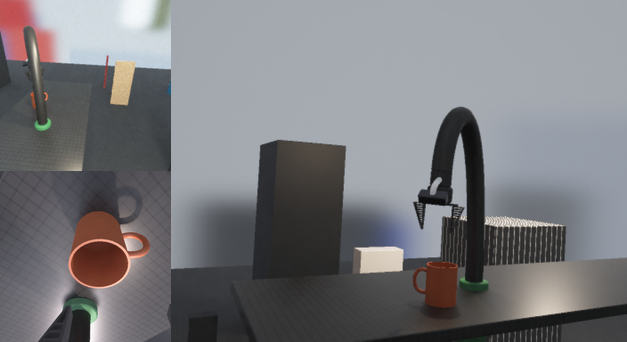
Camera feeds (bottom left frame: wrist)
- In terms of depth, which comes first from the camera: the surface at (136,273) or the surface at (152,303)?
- The surface at (136,273).
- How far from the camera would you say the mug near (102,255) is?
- 301 millimetres.
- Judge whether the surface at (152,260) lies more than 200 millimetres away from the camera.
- Yes.
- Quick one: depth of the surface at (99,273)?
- 259 millimetres.
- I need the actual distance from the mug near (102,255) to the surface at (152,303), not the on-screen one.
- 211 millimetres.
